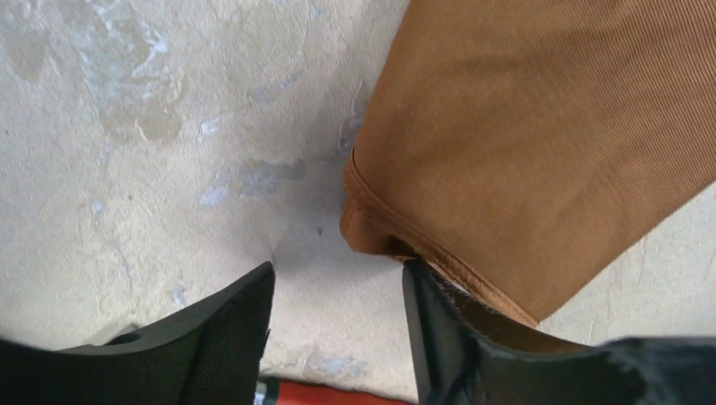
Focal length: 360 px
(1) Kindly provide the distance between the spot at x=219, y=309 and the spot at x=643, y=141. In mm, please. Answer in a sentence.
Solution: The direct distance between the spot at x=219, y=309 and the spot at x=643, y=141 works out to 135 mm.
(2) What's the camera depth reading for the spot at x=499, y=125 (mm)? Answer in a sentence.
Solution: From where the picture was taken, the spot at x=499, y=125 is about 109 mm away.
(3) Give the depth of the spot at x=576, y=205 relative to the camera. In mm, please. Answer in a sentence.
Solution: Measured from the camera, the spot at x=576, y=205 is 124 mm away.
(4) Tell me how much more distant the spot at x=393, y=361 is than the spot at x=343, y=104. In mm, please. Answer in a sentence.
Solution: With the spot at x=343, y=104 set to zero depth, the spot at x=393, y=361 sits at 86 mm.
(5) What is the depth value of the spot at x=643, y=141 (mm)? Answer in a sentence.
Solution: Along the camera's viewing axis, the spot at x=643, y=141 is 113 mm out.
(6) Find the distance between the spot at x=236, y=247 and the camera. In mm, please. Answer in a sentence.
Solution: The spot at x=236, y=247 sits 146 mm from the camera.
